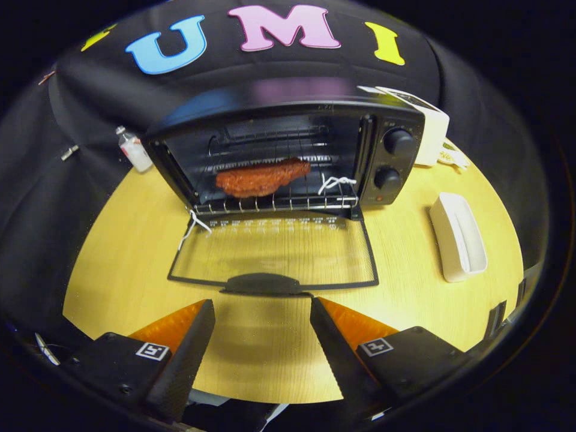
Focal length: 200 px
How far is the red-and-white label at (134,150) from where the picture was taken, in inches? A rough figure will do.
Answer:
Approx. 15 in
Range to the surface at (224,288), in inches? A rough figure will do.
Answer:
Approx. 9 in
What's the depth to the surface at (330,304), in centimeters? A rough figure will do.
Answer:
Approx. 13 cm
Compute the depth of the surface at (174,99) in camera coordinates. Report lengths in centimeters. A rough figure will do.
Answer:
Approx. 52 cm
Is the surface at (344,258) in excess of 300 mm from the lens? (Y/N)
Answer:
N
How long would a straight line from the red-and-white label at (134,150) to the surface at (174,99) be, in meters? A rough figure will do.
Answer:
Approx. 0.33 m
